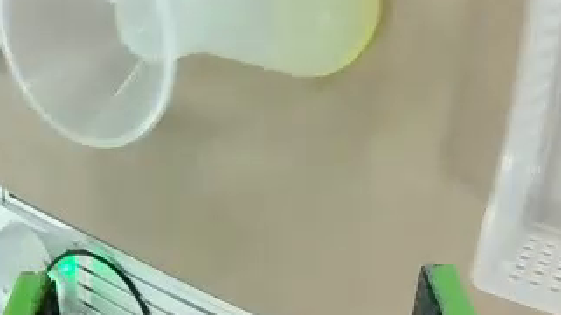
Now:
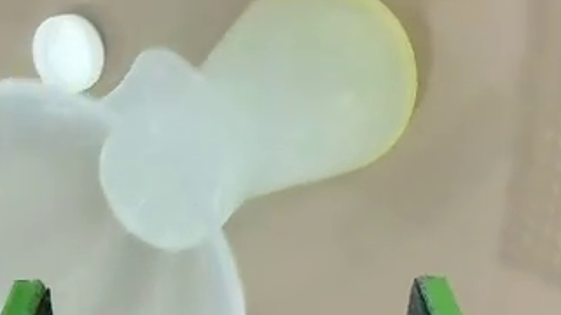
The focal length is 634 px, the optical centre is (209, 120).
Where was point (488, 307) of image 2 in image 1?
[427, 212]
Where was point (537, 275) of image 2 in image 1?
[468, 187]
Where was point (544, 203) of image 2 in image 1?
[476, 123]
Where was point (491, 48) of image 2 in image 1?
out of view
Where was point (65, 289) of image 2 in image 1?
[78, 74]
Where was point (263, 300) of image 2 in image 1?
[248, 190]
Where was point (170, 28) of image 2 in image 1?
out of view
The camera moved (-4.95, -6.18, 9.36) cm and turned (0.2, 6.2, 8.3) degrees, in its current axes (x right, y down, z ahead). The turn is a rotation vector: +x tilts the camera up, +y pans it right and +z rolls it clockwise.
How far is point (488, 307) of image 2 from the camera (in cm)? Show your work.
Same point in image 1: (427, 212)
Lens distortion: too large to triangulate
Depth ≈ 32.7 cm
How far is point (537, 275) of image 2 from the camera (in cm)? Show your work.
Same point in image 1: (468, 187)
Lens distortion: too large to triangulate
Depth ≈ 30.8 cm
